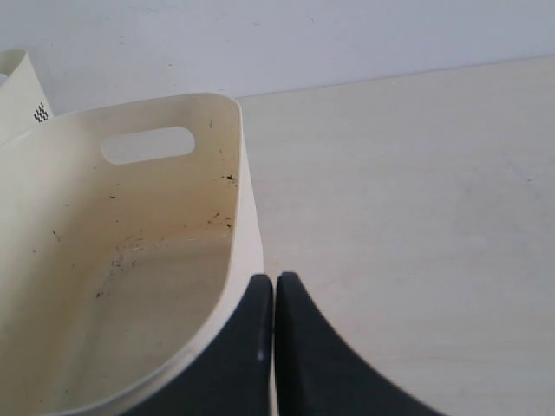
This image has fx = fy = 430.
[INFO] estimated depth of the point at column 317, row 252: 37.1 centimeters
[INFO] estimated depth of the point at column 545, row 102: 51.8 centimeters
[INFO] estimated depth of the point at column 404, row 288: 32.7 centimeters
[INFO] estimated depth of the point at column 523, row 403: 24.7 centimeters
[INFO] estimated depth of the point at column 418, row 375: 27.0 centimeters
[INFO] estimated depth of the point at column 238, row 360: 7.5 centimeters
